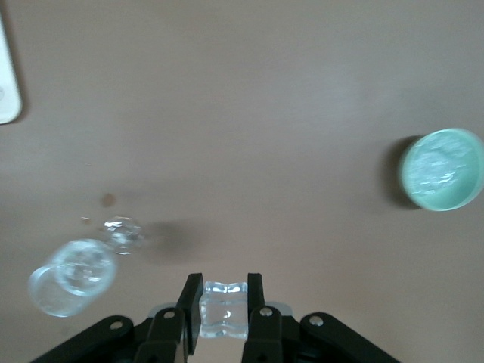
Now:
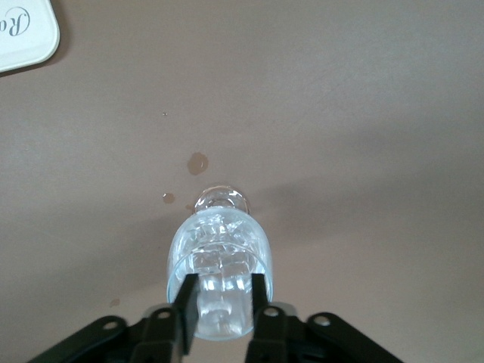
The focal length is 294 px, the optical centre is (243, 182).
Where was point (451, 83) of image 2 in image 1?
[293, 165]
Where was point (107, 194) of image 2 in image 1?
[43, 213]
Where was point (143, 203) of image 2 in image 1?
[68, 223]
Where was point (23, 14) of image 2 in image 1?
[0, 91]
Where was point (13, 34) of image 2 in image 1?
out of view
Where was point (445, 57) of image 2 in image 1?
[289, 147]
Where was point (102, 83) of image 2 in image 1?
[48, 139]
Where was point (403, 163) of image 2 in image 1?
[255, 217]
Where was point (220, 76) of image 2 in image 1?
[128, 143]
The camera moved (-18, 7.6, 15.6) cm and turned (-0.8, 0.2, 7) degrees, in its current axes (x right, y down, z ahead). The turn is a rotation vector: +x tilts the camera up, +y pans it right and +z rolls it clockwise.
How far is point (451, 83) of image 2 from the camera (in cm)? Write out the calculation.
Match in image 1: (293, 165)
Lens distortion: small
Without the rotation = (293, 165) rotated by (0.8, -0.2, -7) degrees = (289, 155)
Parallax in x = 289 - 451 = -162 px
Pixels from centre = 289 - 243 = 46 px
Depth = (focal length * move right - pixels from centre * move ahead) / parallax = (294 * (-18) - 46 * 15.6) / (-162) = (-5292 - 717.6) / (-162) = -6009.6 / (-162) = 37.1 cm
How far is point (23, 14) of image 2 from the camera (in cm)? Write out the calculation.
Match in image 1: (0, 91)
Lens distortion: small
Without the rotation = (0, 91) rotated by (0.8, -0.2, -7) degrees = (-12, 117)
Parallax in y = 117 - 14 = 103 px
Pixels from centre = 117 - 182 = -65 px
Depth = (focal length * move down - pixels from centre * move ahead) / parallax = (294 * 7.6 - (-65) * 15.6) / 103 = (2234.4 - (-1014)) / 103 = 3248.4 / 103 = 31.5 cm
